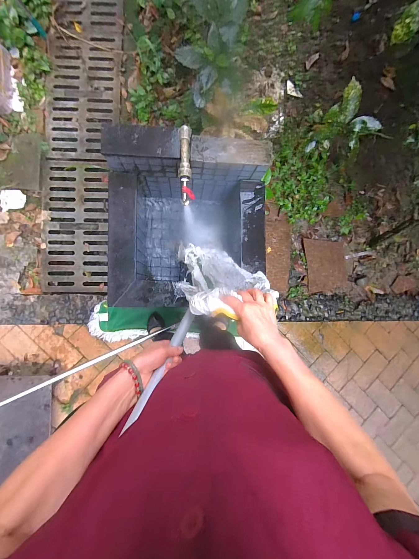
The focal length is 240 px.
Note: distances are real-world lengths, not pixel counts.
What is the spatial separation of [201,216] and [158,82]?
696 millimetres

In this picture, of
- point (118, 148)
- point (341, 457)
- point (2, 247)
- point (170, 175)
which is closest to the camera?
point (341, 457)

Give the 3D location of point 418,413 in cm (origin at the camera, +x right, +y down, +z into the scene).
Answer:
(119.9, 76.9, 139.5)

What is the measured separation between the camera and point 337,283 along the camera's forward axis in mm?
1418

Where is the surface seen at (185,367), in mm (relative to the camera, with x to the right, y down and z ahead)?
(-38, 137, 377)

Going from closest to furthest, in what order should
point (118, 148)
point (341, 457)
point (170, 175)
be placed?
point (341, 457) → point (118, 148) → point (170, 175)

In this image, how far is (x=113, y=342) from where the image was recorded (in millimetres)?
1214

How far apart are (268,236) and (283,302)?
15.02 inches

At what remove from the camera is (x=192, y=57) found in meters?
0.81

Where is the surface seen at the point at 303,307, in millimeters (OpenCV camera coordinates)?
(533, 161, 1379)

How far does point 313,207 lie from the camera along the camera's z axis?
133.9cm

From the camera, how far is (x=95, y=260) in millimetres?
1225

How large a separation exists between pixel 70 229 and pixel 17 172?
366 mm

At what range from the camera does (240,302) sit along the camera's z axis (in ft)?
1.53

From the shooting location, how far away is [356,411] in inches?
53.65

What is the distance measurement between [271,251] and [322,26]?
1.25 meters

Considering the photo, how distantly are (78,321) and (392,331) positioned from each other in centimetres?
172.7

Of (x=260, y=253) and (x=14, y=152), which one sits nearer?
(x=260, y=253)

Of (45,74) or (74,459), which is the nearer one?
(74,459)

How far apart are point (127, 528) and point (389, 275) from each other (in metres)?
1.72

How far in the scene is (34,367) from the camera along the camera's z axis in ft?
3.83

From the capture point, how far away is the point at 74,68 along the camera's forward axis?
1.24 metres

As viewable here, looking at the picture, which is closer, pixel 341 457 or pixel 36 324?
pixel 341 457
